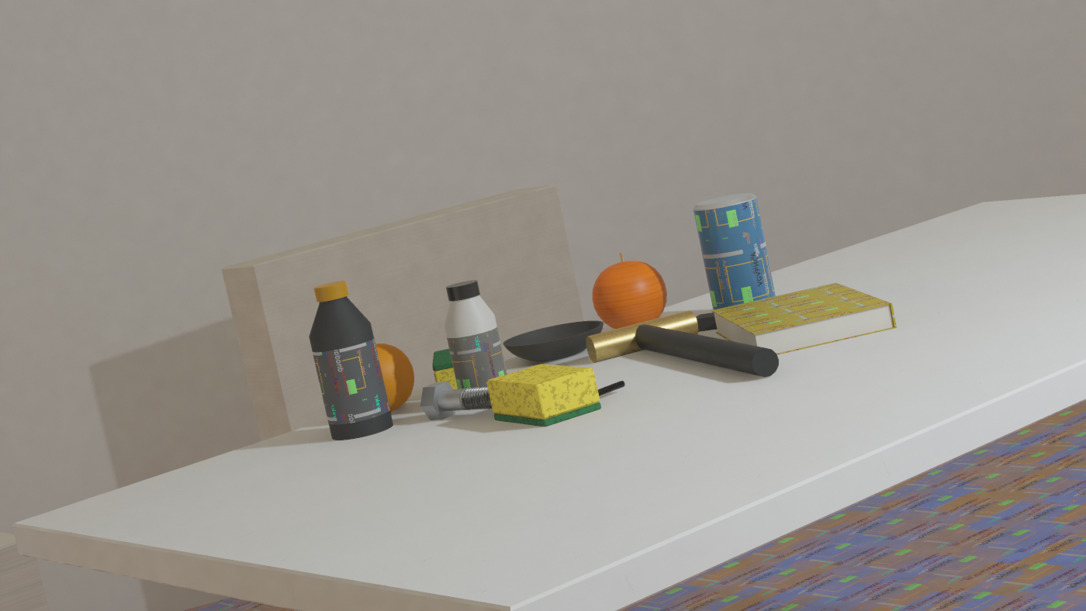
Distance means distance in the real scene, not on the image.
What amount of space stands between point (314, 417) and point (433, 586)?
2.488 meters

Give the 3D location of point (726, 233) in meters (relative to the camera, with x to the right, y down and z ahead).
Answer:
(0.186, -0.073, 1.964)

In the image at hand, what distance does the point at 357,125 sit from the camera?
457.6 cm

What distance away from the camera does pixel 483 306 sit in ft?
5.885

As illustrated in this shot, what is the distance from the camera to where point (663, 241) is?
4.808 meters

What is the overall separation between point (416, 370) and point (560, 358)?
186.4 cm

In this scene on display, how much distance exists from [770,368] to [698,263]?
3.201 meters

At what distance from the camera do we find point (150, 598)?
4519 millimetres

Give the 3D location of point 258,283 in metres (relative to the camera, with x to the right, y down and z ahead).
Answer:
(-0.528, -0.041, 3.600)

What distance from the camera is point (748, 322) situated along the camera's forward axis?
5.918 ft

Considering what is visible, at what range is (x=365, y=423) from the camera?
1.765 m

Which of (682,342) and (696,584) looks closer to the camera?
(682,342)

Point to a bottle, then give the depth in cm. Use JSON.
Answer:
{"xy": [347, 366], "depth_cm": 175.7}

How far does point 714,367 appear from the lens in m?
1.748

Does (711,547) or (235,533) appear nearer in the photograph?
(711,547)

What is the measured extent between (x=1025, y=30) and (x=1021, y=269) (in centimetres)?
328.2

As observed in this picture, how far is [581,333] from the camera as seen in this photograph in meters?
2.023

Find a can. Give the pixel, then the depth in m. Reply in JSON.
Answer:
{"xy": [734, 250], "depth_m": 1.966}

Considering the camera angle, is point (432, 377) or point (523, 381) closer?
point (523, 381)
